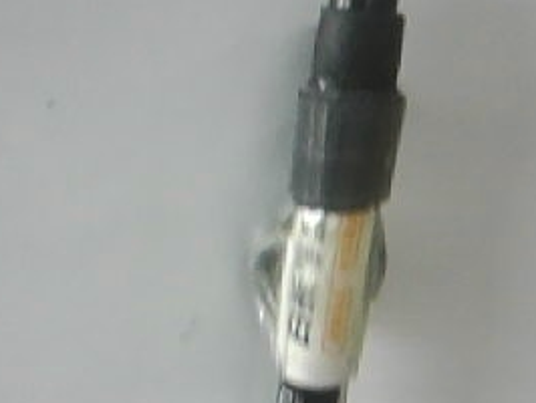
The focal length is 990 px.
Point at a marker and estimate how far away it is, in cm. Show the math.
Pixel: (351, 99)
Opposite edges: (279, 283), (370, 293)
Size in pixels = √((370 - 279)² + (293 - 283)²) = 92 px
Actual size ≈ 1.8 cm
Depth = focal length · actual size / size in pixels = 990 · 1.8 / 92 = 19.4 cm
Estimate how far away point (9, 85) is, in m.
0.199
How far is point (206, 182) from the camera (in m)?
0.210
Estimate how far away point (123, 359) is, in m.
0.228
